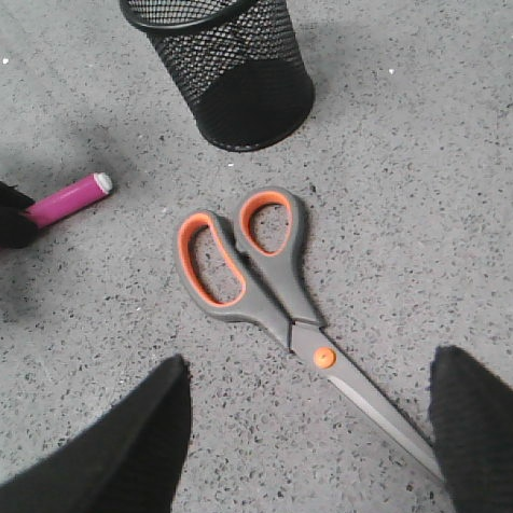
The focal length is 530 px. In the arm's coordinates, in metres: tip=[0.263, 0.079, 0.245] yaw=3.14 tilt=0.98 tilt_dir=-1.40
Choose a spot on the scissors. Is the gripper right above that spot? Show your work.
Scissors: pixel (273, 301)
Going straight down, the gripper lands at: (399, 491)
Gap right in the picture ≈ -0.051 m
Gap up in the picture ≈ 0.090 m
Picture right, in the arm's axes = (cos(yaw), sin(yaw)) = (cos(3.14), sin(3.14)) = (-1.000, 0.002)
Picture up, in the arm's axes = (-sin(yaw), cos(yaw)) = (-0.002, -1.000)
Move = gap right × picture right + gap up × picture up = -0.051 × (-1.000, 0.002) + 0.090 × (-0.002, -1.000) = (0.051, -0.090) m
New position = tip + move = (0.263, 0.079) + (0.051, -0.090) = (0.314, -0.011) m
Distance to move = √(0.051² + (-0.090)²) = 0.103 m
Lined up (within 0.02 m)? 0.103 ≥ 0.02, so no
